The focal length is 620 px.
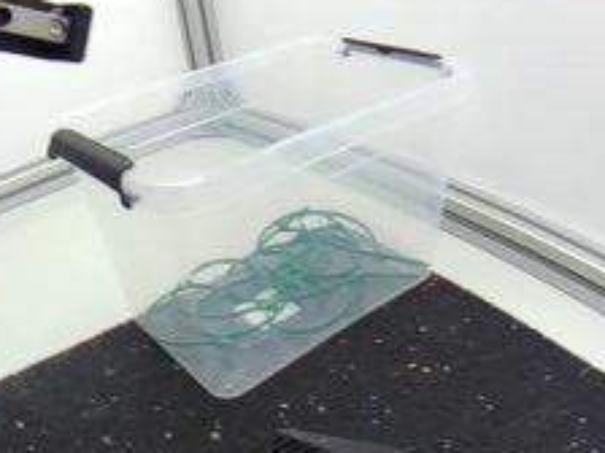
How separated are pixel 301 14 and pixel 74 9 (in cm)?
58.3

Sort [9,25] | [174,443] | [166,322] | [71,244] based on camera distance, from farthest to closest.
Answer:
[71,244] → [166,322] → [174,443] → [9,25]

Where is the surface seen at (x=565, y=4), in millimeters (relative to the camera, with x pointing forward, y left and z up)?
(469, -237, 187)

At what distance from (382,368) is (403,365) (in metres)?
0.016

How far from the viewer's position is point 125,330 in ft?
1.593

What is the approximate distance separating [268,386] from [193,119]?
223 millimetres

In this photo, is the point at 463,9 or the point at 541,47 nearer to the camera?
the point at 541,47

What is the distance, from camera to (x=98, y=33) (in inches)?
31.05

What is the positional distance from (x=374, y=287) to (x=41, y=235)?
0.401 meters

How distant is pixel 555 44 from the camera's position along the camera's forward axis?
49.4 centimetres

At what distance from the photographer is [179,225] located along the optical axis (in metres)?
0.324

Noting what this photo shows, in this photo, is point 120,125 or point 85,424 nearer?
point 85,424

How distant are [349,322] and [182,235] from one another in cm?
19.3

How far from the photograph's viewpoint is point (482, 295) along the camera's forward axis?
52.6 centimetres

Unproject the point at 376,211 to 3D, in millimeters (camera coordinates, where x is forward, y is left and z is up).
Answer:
(439, -54, 11)

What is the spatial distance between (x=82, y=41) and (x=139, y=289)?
273mm

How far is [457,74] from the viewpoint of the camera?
0.438 metres

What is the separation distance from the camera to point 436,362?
17.23 inches

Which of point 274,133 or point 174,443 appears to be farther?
point 274,133

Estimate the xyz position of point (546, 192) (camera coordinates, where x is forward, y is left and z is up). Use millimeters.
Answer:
(562, -240, 36)

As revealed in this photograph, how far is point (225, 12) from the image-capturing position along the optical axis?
843 millimetres

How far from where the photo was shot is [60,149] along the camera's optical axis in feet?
1.236

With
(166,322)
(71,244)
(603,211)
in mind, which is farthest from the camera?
(71,244)
